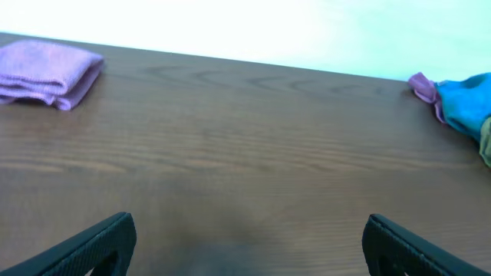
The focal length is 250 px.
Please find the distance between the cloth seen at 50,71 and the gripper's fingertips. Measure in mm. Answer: 369
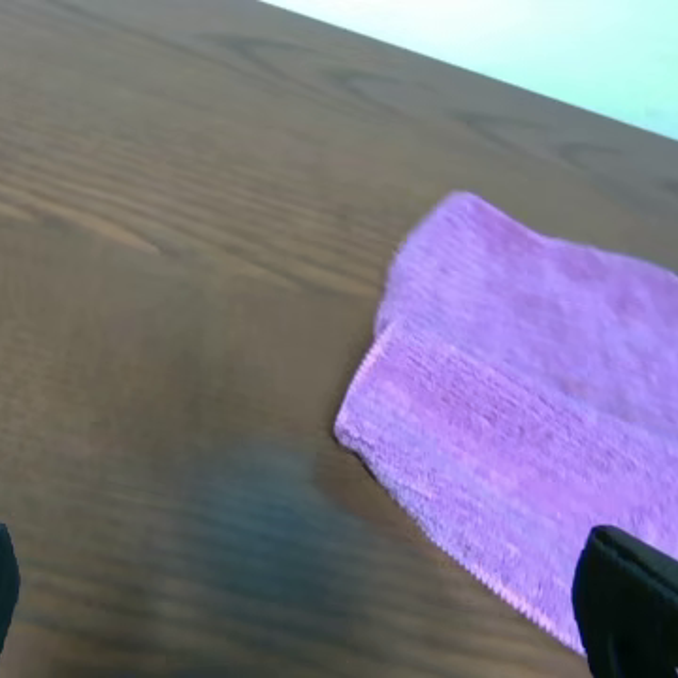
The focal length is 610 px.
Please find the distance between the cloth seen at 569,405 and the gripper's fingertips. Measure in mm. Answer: 267
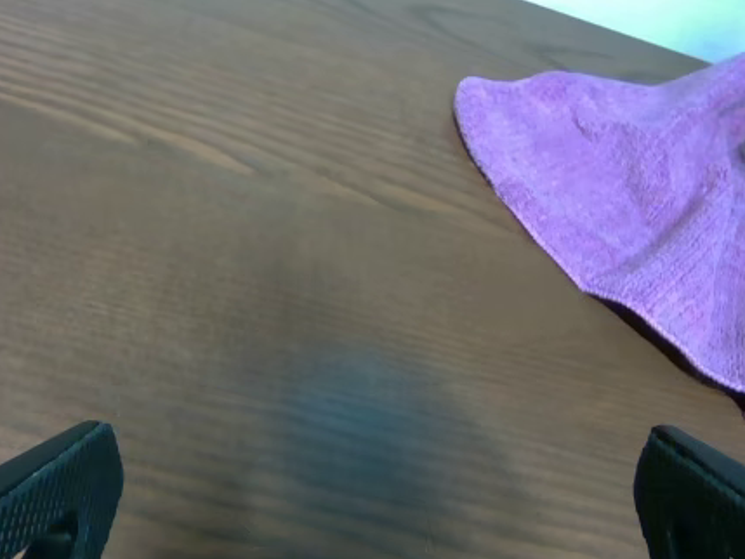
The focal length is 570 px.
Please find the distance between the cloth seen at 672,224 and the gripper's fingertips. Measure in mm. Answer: 355
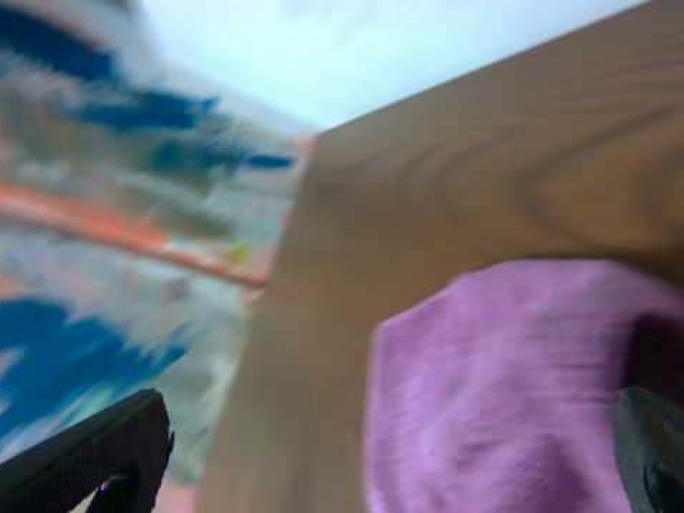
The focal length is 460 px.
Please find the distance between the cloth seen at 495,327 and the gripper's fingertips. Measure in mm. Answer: 167
